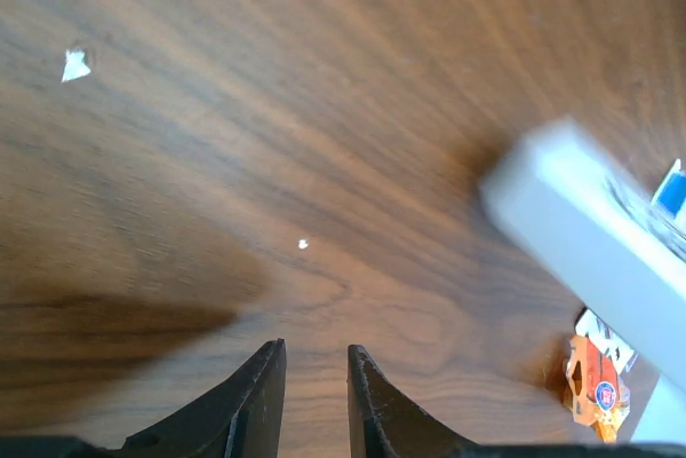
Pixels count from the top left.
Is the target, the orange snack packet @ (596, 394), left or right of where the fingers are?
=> Right!
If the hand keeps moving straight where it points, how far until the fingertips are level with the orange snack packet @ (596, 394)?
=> Approximately 92mm.
